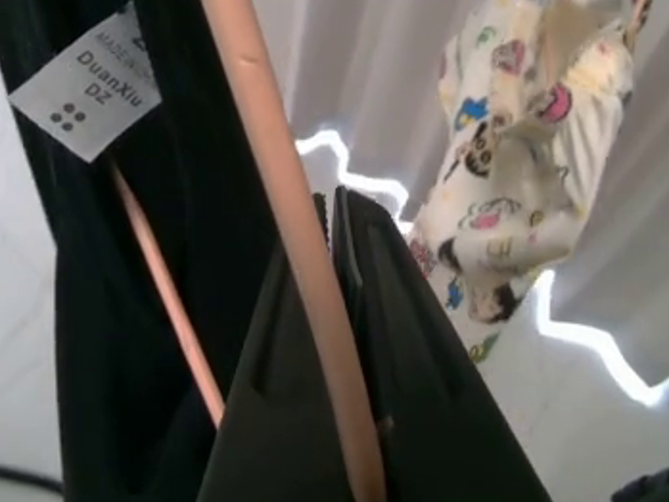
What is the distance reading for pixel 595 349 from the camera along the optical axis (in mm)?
1291

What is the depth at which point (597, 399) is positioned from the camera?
1253mm

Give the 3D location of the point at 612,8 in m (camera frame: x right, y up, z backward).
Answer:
(0.187, 0.164, -0.425)

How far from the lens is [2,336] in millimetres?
1104

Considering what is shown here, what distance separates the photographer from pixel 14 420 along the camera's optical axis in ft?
3.411

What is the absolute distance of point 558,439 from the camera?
1.213 metres

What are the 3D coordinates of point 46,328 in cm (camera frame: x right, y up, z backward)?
(-54.7, -14.8, -112.6)

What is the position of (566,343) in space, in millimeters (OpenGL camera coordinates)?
(465, -188, -1300)

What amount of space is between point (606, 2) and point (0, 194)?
121.3cm

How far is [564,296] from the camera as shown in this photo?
4.064 ft

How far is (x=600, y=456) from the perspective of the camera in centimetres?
120.3

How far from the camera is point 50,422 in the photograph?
3.443ft

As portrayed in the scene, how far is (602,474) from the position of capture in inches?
46.79
